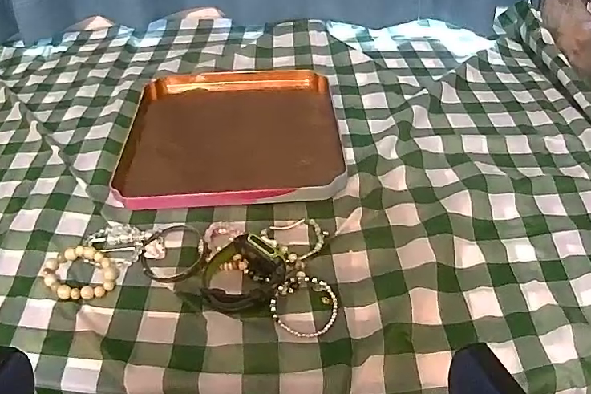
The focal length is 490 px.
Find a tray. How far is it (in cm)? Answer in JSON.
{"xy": [214, 139], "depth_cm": 58.4}
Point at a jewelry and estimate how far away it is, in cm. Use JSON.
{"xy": [54, 269], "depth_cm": 44.7}
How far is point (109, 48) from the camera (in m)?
0.80
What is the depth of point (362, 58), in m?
0.69
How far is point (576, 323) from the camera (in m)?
0.34
